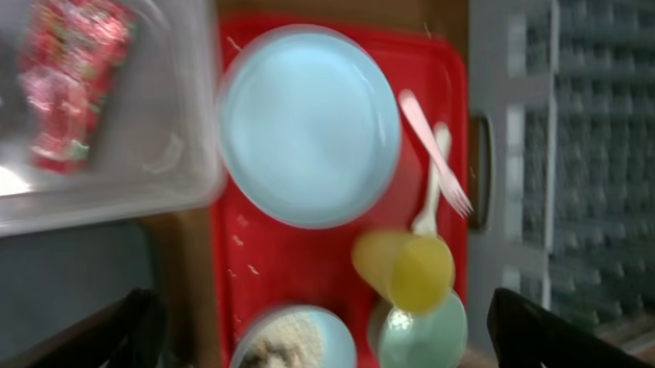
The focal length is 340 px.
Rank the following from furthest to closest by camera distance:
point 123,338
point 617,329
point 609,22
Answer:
1. point 617,329
2. point 609,22
3. point 123,338

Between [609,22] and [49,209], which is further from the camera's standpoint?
[609,22]

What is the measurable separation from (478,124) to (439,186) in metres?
0.103

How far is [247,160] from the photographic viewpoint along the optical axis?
310 mm

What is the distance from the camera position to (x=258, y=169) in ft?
1.035

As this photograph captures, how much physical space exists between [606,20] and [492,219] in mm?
257

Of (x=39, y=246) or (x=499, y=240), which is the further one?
(x=499, y=240)

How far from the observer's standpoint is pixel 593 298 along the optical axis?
17.66 inches

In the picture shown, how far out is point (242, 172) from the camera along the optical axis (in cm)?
30.4

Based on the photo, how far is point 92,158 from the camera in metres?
0.263

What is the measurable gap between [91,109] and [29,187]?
7.3 centimetres

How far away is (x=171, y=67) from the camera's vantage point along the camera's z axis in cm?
28.3

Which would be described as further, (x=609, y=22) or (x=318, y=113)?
(x=609, y=22)

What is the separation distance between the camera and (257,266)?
325mm

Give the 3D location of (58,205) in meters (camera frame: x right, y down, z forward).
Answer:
(-0.205, 0.017, 0.256)

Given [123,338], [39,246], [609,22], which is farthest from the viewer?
[609,22]

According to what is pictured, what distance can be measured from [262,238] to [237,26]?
19.3 cm

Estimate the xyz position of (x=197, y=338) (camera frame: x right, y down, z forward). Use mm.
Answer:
(-119, 141, 306)

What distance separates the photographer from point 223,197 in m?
0.308

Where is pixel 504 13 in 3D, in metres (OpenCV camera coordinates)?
(0.199, -0.192, 0.377)

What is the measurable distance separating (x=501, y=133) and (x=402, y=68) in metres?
0.139

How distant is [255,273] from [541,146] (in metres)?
0.322

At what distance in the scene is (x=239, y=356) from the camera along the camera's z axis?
0.974ft
